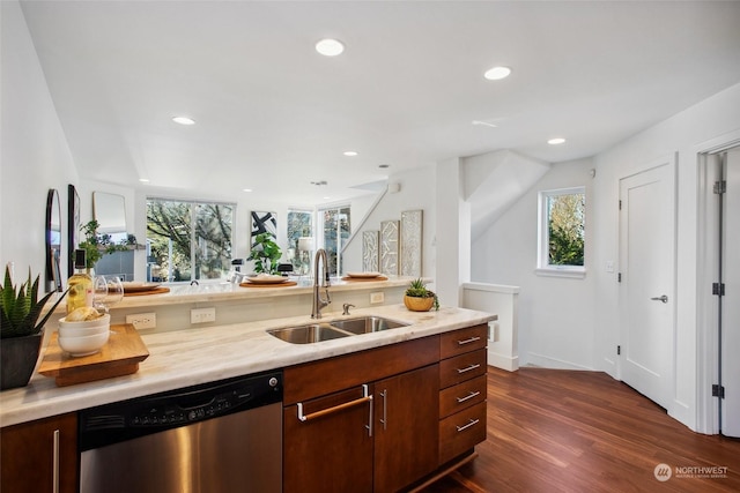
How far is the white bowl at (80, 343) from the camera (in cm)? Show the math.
Endpoints: (59, 345), (108, 339)
Actual span ≈ 16.0 cm
Span in the image = √((108 - 59)² + (345 - 339)²) = 49 px
Focal length ≈ 350 px
Distance from the camera = focal length · actual span / span in the image = 350 · 16.0 / 49 = 114.3 cm
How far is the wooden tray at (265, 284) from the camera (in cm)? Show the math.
Endpoints: (239, 284), (297, 283)
Actual span ≈ 35.1 cm
Span in the image = √((297 - 239)² + (284 - 283)²) = 58 px
Distance from the camera = focal length · actual span / span in the image = 350 · 35.1 / 58 = 211.8 cm
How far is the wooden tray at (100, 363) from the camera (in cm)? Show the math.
Endpoints: (38, 367), (149, 353)
Actual span ≈ 35.9 cm
Span in the image = √((149 - 38)² + (367 - 353)²) = 112 px
Distance from the camera = focal length · actual span / span in the image = 350 · 35.9 / 112 = 112.2 cm
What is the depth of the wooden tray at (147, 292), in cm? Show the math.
Endpoints: (124, 294), (170, 289)
Actual span ≈ 23.8 cm
Span in the image = √((170 - 124)² + (294 - 289)²) = 46 px
Distance from the camera = focal length · actual span / span in the image = 350 · 23.8 / 46 = 181.1 cm
